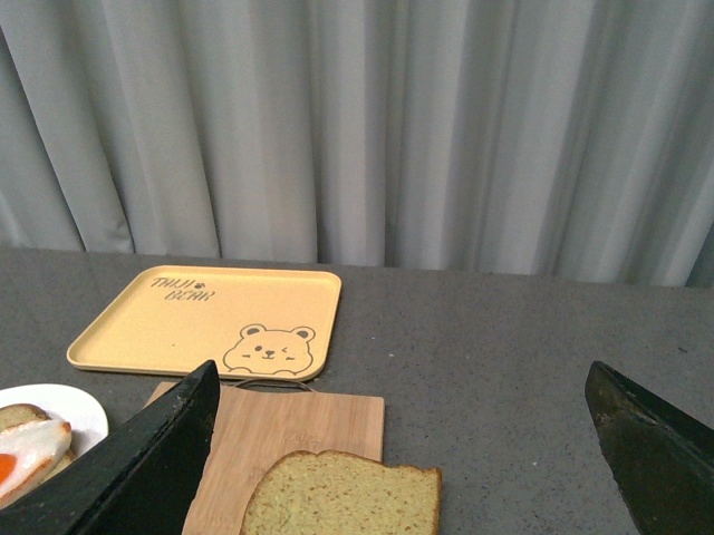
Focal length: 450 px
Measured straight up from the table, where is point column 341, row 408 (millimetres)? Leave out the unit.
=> 15
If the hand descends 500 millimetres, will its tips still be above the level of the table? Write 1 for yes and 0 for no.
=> 0.
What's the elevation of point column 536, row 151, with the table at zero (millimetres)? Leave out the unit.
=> 193
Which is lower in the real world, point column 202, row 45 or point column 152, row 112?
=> point column 152, row 112
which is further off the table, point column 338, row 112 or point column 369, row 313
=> point column 338, row 112
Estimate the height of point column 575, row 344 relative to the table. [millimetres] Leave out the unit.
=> 0
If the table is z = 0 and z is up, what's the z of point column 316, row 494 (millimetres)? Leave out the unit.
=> 29
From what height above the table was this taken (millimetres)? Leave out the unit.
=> 355
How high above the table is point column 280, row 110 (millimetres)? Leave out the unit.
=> 247
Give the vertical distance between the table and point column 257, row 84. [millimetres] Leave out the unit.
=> 280
